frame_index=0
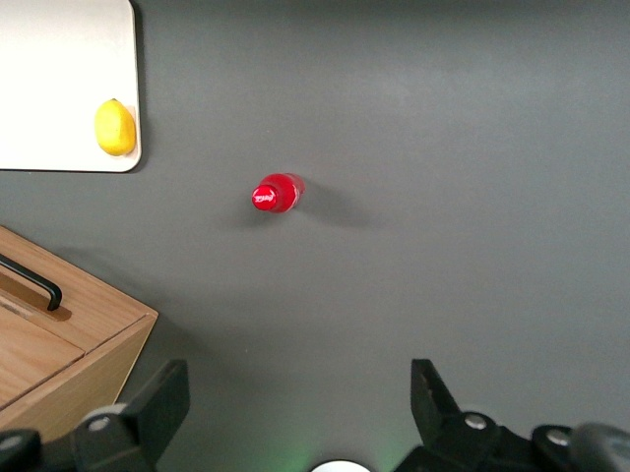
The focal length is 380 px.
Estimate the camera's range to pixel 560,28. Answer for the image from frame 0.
55.1 cm
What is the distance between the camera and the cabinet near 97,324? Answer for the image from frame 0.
54.5 cm
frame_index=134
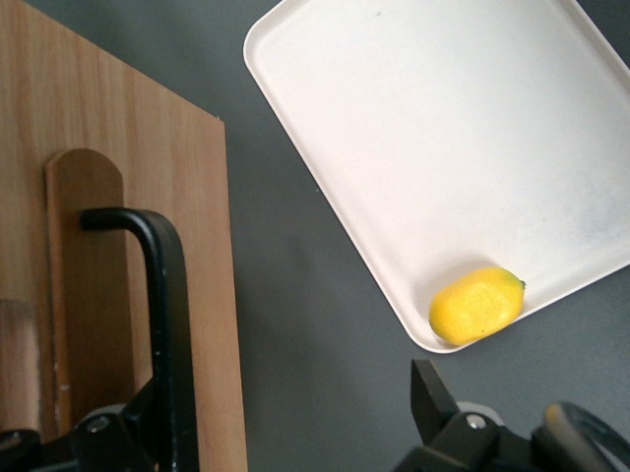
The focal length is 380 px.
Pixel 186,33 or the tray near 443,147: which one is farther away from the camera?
pixel 186,33
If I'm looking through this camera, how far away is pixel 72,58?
15.5 cm
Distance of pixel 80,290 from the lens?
13.0 cm
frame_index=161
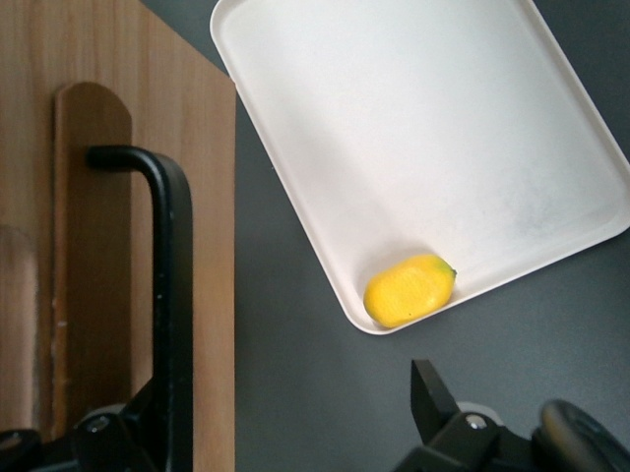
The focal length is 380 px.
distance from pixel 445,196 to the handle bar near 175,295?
29.0 cm
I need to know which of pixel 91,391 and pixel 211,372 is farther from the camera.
pixel 211,372
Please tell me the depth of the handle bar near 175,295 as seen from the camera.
11.3 cm
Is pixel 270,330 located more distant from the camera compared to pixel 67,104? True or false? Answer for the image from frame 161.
true
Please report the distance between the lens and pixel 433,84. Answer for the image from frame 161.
34.9 cm
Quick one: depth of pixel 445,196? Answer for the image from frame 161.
34.9 cm
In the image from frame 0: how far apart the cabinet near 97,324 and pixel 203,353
18.4 cm
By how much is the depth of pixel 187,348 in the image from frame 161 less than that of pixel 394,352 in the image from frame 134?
25.3 cm
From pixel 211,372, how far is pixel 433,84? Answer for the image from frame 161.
30.7 cm
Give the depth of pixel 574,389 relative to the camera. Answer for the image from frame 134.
33.0 cm
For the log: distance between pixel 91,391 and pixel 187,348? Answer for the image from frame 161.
3.9 cm
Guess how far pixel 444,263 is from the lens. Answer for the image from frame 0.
61.8 cm
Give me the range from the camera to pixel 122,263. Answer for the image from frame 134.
14.9 cm
